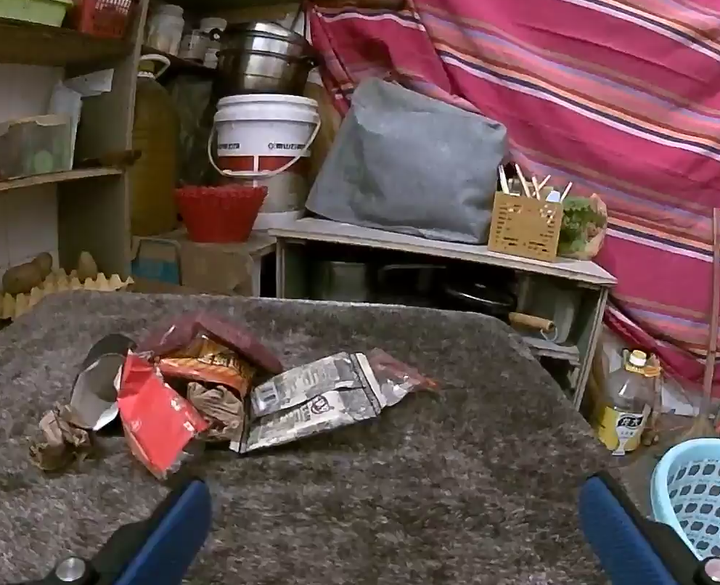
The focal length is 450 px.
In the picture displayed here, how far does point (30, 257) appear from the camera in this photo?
2.966ft

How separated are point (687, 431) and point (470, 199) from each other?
1.062 m

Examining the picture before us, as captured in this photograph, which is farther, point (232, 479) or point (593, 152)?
point (593, 152)

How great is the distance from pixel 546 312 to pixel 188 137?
3.629ft

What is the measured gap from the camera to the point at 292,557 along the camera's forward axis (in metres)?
0.219

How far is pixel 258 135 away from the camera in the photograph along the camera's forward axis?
1.118m

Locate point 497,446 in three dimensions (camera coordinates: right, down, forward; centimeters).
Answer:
(11.2, 12.5, 33.6)

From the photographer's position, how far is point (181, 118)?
3.793 feet

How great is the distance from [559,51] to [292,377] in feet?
4.042

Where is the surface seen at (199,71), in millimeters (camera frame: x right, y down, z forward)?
(-503, -694, 1206)

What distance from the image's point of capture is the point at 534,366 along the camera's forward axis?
19.43 inches

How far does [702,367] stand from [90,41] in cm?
194.5

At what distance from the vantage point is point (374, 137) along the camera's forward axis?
39.95 inches

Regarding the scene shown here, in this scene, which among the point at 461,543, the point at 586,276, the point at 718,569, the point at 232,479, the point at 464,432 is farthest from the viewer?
the point at 586,276

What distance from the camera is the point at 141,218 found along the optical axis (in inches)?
39.55

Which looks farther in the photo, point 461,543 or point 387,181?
point 387,181

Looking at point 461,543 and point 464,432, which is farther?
point 464,432

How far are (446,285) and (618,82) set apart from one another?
2.737 ft

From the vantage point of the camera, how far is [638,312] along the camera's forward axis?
122.4 cm

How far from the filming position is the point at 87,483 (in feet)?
0.835

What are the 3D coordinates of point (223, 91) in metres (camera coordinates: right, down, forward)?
(-0.391, -0.575, 1.141)

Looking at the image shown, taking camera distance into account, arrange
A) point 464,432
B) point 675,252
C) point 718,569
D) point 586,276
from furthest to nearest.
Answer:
point 675,252
point 586,276
point 464,432
point 718,569

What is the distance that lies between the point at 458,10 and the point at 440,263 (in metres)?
0.772
